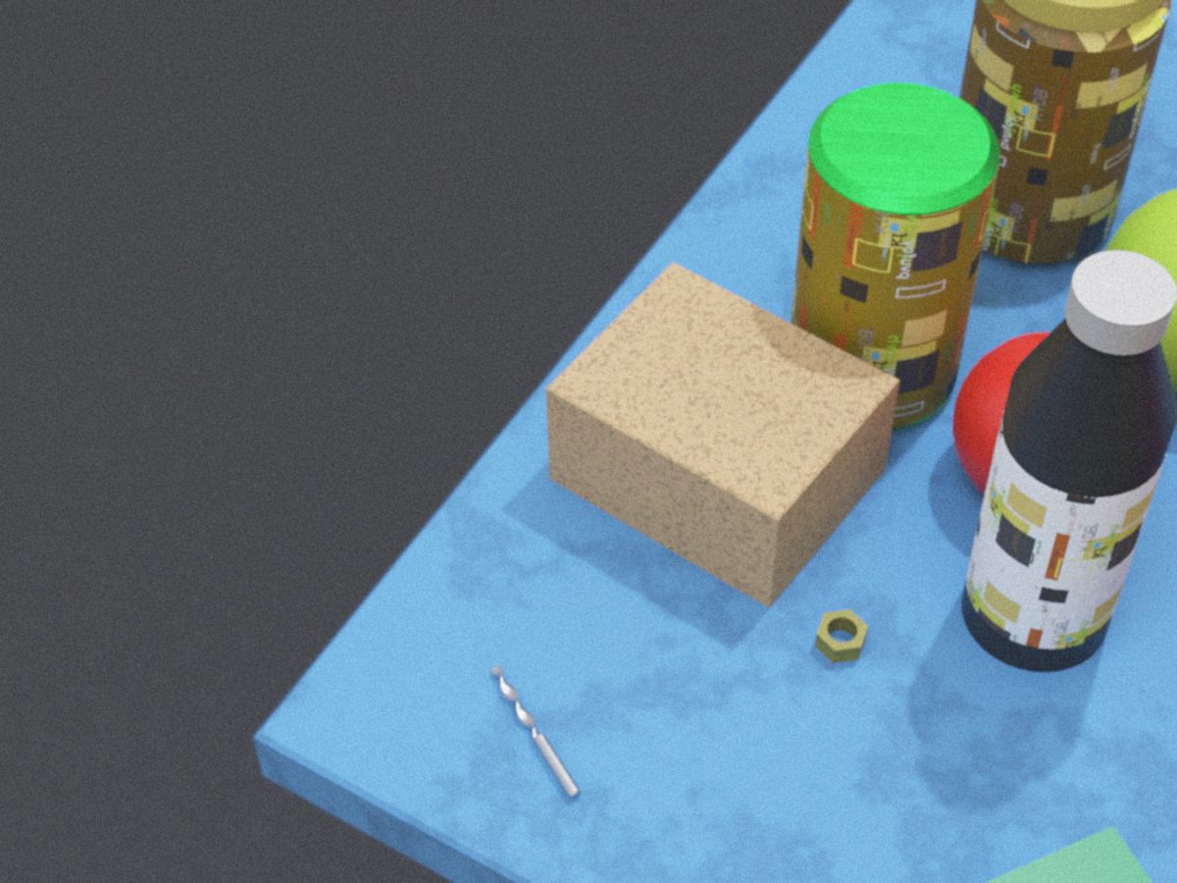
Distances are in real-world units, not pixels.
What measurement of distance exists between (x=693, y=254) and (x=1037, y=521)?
238mm

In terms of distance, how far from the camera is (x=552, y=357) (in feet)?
6.015

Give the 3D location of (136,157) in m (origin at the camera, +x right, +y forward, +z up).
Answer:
(-0.443, 2.006, 0.279)

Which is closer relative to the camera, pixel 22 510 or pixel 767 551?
pixel 767 551

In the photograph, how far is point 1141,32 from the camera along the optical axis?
747 millimetres

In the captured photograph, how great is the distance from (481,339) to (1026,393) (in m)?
1.242

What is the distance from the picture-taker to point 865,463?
741 millimetres

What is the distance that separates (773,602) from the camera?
0.729m

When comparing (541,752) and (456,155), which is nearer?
(541,752)

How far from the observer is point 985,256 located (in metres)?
0.839

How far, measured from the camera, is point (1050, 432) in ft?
2.044

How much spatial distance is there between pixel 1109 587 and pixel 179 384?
1.263 metres

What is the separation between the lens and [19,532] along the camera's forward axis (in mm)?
1715

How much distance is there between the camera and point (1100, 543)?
0.653 metres

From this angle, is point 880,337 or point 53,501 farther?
point 53,501

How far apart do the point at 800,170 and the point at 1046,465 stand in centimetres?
27.6

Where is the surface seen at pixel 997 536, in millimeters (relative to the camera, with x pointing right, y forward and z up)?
(135, 673, -31)
